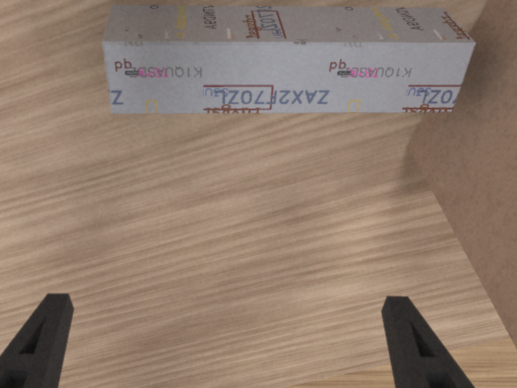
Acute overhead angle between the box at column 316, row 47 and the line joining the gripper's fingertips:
1°
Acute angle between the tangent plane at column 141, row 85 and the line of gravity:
90°
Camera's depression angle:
50°
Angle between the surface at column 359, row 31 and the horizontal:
90°
